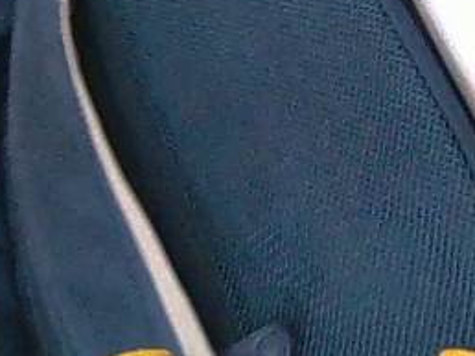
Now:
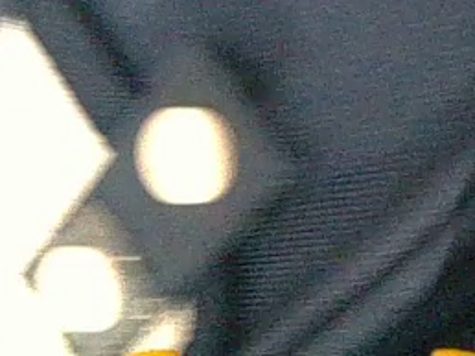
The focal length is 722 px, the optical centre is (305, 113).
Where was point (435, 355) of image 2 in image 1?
on the gripper
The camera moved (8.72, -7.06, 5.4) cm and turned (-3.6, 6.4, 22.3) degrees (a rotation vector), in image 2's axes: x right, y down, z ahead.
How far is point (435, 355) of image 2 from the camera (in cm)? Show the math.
Match in image 1: it moves with the camera, so can't triangulate
Depth ≈ 8.9 cm
